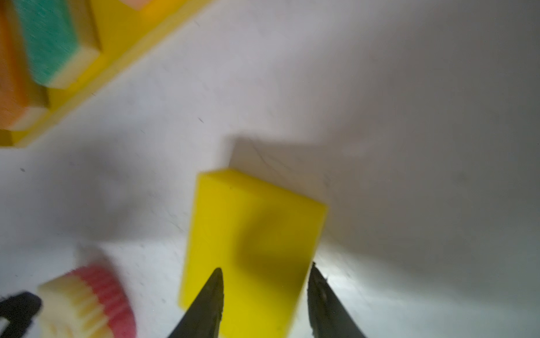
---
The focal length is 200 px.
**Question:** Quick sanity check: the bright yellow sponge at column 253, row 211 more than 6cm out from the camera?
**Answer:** yep

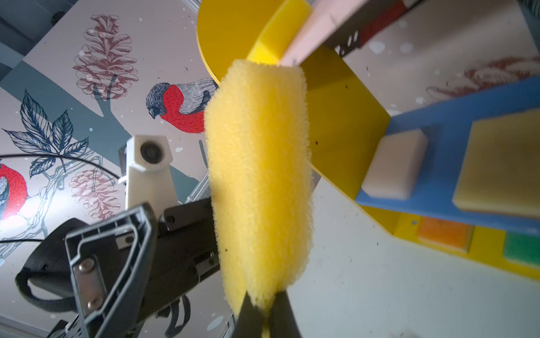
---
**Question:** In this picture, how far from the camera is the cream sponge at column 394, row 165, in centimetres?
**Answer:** 32.1cm

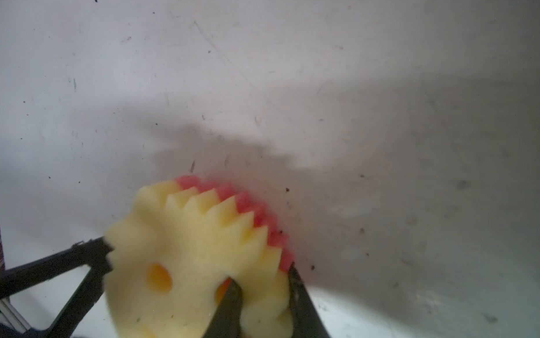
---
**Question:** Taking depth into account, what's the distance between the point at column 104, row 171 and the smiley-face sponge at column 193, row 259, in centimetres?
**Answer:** 14.8cm

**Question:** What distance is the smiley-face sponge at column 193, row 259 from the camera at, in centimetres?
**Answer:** 8.5cm

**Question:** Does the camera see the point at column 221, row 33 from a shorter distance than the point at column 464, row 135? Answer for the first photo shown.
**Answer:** nope

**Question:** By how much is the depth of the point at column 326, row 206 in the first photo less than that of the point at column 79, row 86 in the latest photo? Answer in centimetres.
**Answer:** 6.4cm

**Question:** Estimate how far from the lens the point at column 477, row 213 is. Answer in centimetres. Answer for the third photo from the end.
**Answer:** 8.7cm

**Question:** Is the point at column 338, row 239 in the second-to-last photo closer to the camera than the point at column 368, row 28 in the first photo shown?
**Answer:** nope

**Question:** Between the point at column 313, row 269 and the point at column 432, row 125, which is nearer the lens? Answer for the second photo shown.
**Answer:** the point at column 432, row 125

